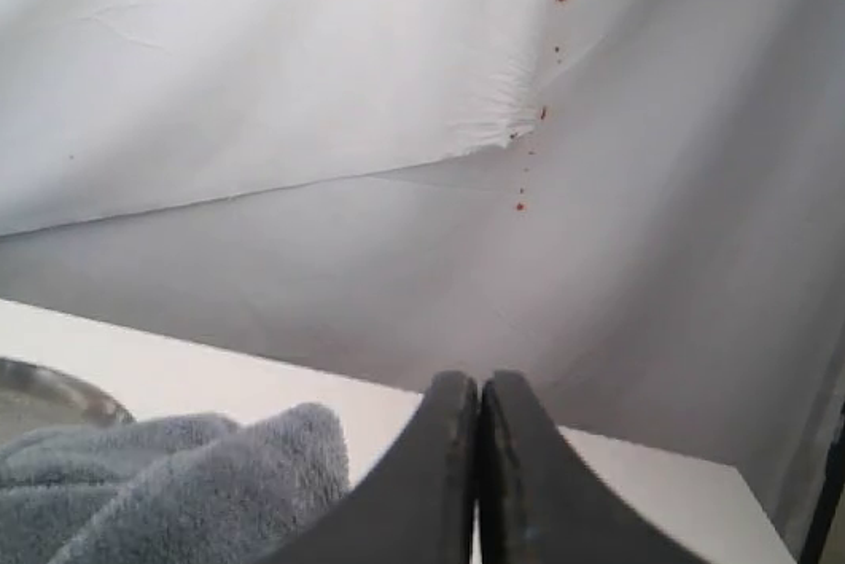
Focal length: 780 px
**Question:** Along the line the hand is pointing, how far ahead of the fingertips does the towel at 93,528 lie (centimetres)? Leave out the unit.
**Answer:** 14.1

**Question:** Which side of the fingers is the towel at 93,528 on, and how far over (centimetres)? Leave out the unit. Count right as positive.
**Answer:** -14.0

